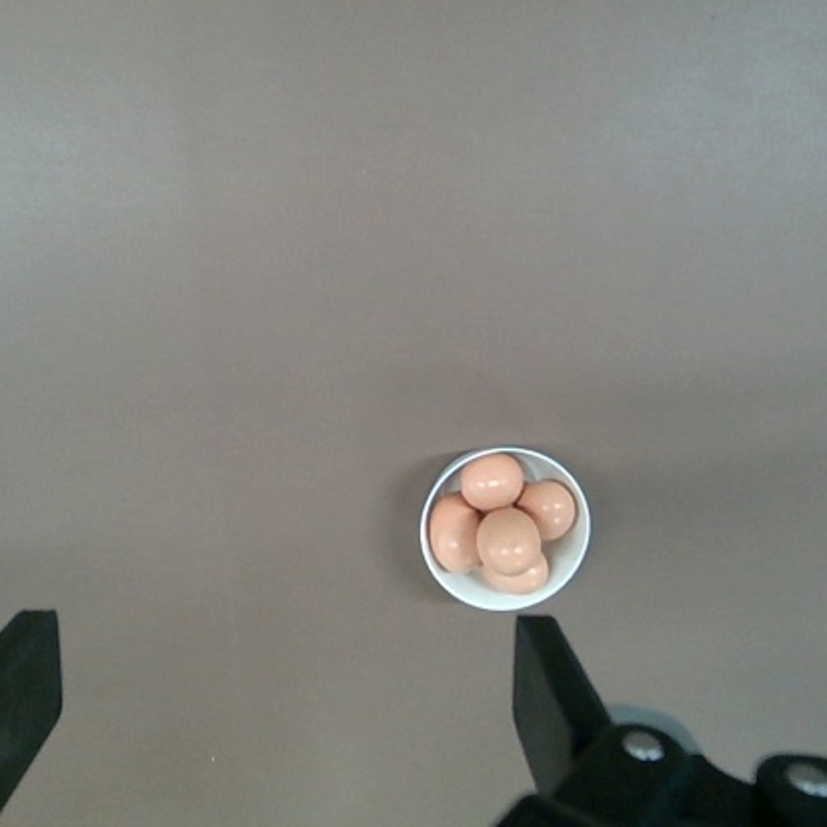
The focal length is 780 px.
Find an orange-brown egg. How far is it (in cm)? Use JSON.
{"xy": [453, 521], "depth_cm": 54.0}
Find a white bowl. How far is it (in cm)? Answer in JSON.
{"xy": [565, 551], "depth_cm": 55.0}
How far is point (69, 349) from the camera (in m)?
0.564
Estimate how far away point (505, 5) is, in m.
0.536
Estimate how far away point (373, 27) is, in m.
0.537
